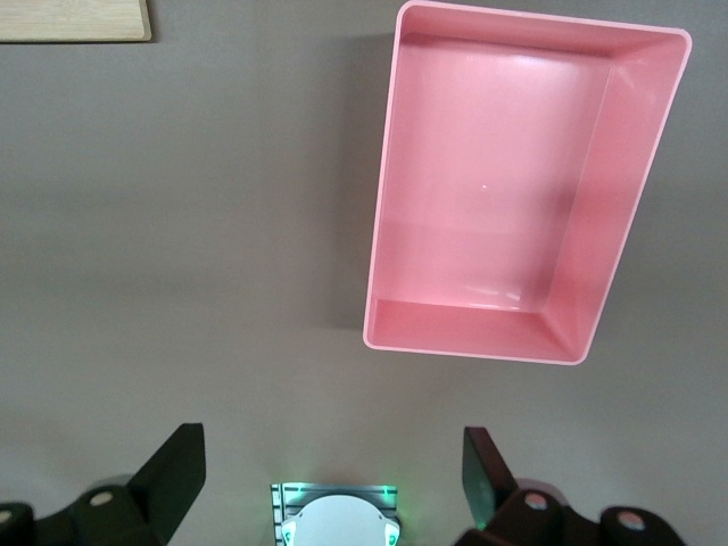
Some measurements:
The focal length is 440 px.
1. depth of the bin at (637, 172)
400 mm
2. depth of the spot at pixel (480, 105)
463 mm
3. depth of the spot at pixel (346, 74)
453 mm
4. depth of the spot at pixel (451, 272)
537 mm
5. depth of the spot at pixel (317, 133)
475 mm
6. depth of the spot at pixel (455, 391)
603 mm
